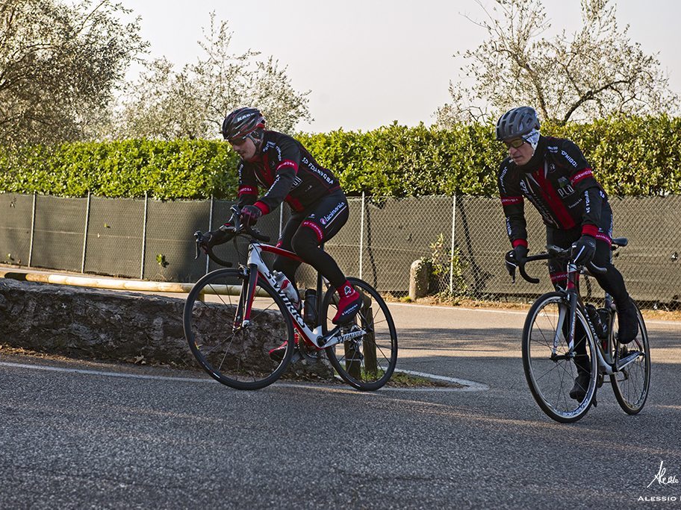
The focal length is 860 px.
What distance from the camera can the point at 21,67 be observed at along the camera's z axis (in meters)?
15.6

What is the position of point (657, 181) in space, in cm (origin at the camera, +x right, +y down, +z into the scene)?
(578, -134, 1570)

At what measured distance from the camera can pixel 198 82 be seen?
4316 cm

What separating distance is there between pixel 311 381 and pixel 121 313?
62.9 inches

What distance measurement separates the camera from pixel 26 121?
16.7m

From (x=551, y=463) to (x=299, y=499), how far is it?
59.5 inches

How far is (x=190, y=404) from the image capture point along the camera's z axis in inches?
205

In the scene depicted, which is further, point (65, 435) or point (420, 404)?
point (420, 404)

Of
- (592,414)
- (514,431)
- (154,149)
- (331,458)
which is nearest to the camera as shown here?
(331,458)

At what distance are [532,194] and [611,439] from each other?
1750 millimetres

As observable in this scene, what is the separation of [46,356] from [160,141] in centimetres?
1834

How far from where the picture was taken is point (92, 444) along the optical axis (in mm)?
4117

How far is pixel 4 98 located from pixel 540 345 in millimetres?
13244

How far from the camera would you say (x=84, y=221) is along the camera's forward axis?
82.7 feet

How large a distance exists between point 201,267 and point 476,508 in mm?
18819

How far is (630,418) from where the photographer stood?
5996mm

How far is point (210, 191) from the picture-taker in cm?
2284

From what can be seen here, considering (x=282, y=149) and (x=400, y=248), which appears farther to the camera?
(x=400, y=248)

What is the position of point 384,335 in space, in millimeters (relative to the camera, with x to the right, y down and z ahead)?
(347, 643, 6828)

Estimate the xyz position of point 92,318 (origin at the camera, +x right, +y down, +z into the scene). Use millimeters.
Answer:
(-1971, 508, 6852)

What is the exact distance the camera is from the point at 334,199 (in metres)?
6.36

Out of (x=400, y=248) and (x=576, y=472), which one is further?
(x=400, y=248)

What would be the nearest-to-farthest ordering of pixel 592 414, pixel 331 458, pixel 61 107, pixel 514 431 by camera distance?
pixel 331 458
pixel 514 431
pixel 592 414
pixel 61 107
